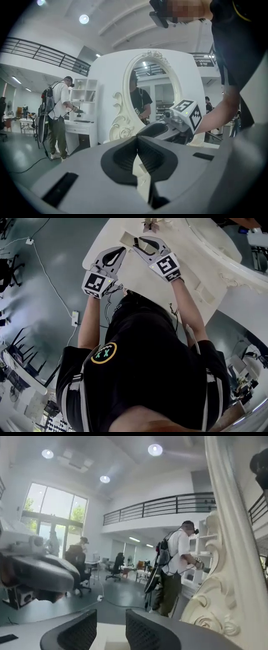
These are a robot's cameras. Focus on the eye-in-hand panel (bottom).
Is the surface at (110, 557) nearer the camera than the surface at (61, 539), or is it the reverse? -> the surface at (61, 539)
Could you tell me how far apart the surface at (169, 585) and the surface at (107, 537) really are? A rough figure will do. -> 534 cm
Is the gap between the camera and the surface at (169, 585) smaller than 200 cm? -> yes
